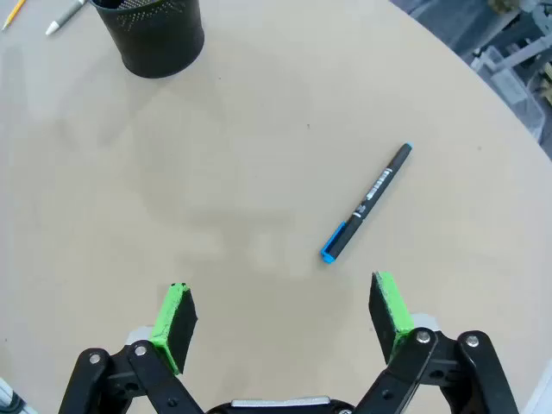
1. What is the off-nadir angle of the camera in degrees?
10
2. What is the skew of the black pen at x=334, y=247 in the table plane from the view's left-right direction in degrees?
50
